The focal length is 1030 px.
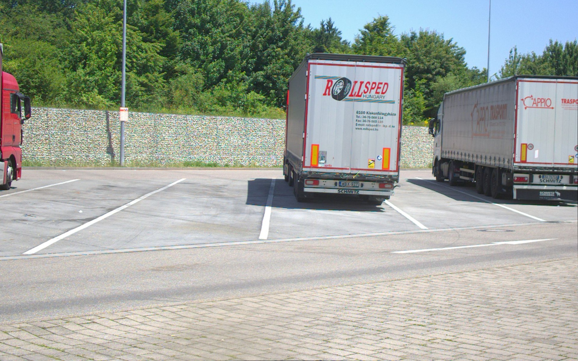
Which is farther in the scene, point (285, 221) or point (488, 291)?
point (285, 221)

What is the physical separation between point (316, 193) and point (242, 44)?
98.1ft

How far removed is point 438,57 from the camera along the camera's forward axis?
232ft

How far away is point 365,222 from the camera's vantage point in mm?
23413

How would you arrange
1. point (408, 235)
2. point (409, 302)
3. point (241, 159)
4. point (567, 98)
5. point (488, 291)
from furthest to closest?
1. point (241, 159)
2. point (567, 98)
3. point (408, 235)
4. point (488, 291)
5. point (409, 302)

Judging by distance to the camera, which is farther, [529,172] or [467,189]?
[467,189]

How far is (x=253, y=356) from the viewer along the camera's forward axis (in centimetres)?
716

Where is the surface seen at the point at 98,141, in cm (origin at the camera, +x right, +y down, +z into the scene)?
(-867, -163, 4757)

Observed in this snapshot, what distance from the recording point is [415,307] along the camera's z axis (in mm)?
9590

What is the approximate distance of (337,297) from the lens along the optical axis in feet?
33.0

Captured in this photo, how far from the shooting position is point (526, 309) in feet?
31.7

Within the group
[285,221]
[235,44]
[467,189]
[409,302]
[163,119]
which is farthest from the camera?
[235,44]

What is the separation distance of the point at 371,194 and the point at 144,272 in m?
17.0

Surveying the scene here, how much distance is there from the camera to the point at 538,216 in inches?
1086

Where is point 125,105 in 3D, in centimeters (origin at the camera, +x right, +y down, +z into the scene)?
(-805, -352, 5138)

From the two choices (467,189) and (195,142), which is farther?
(195,142)

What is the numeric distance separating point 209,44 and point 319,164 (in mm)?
30741

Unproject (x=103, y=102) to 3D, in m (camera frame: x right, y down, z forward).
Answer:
(-8.98, -3.62, 50.42)

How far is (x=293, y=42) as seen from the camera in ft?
200

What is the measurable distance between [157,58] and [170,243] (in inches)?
1426

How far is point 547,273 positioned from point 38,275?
20.5 feet

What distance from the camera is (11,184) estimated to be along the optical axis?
2970cm

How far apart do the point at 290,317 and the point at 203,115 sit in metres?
43.8
